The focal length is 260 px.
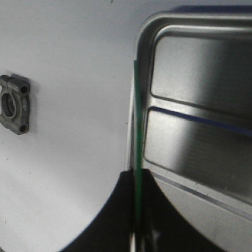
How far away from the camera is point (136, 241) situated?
102 millimetres

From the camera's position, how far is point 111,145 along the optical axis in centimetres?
19.7

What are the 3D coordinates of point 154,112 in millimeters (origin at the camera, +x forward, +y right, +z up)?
(160, 18, 8)

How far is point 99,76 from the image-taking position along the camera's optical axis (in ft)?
0.621

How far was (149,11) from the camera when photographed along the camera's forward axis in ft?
0.499

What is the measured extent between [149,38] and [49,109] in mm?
127

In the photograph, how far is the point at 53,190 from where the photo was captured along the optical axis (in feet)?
0.862

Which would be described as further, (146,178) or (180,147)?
(180,147)

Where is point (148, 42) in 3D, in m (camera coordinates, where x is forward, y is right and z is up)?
(0.151, 0.013, 0.049)

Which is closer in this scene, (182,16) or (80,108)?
(182,16)

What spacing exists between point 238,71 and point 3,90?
22.4 cm

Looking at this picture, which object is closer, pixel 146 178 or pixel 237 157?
pixel 146 178

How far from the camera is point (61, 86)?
219 millimetres

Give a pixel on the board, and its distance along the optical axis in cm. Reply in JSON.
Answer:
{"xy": [137, 126], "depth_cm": 15.4}

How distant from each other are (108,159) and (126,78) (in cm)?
6.6

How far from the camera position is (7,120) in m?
0.268

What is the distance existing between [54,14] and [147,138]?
0.126m

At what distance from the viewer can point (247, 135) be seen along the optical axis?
0.129 meters
